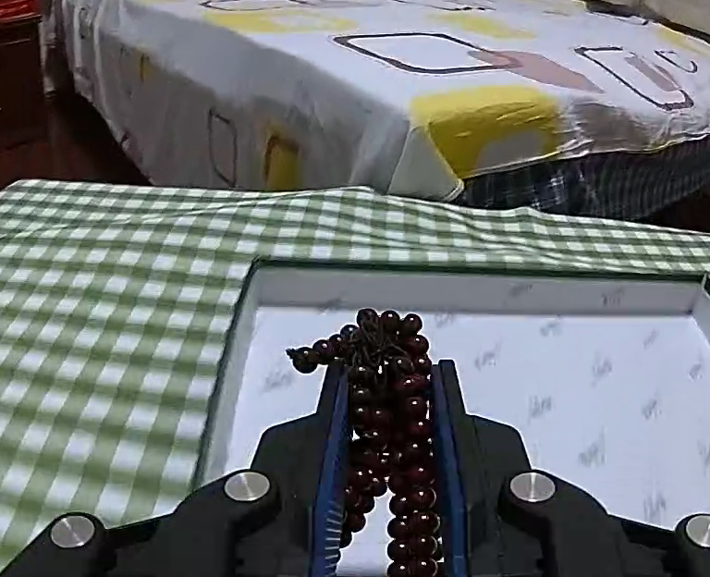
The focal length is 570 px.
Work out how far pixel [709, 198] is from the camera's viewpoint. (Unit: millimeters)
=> Approximately 1607 millimeters.
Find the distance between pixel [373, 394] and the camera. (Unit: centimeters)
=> Approximately 12.4 centimeters.
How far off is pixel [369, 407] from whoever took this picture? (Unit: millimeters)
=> Approximately 122 millimeters.
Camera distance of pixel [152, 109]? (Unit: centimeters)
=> Approximately 111.1 centimeters.
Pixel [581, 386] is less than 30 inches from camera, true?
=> Yes.
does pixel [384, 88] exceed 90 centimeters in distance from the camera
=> No.
